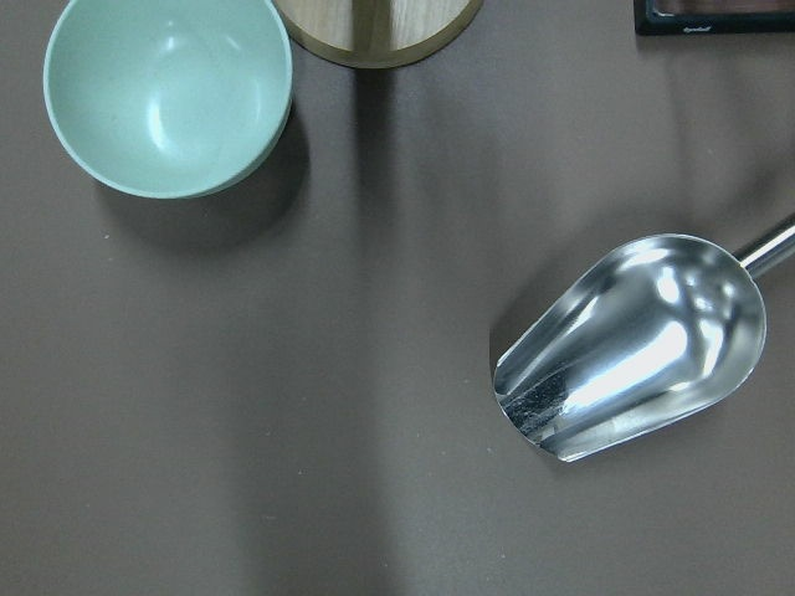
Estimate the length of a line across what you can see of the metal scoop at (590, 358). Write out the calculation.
Real span ≈ 15.1 cm
Edges: (498, 400), (755, 286)
Apparent span = sqrt((755 - 498)^2 + (400 - 286)^2) = 281 px
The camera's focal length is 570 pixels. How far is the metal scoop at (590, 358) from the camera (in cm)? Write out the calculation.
Depth = focal length * real span / apparent span = 570 * 15.1 / 281 = 30.6 cm
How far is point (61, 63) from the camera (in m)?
0.313
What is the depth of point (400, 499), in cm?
34.6
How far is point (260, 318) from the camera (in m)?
0.354
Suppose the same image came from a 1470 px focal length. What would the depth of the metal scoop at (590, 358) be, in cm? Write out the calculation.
Depth = focal length * real span / apparent span = 1470 * 15.1 / 281 = 79.0 cm
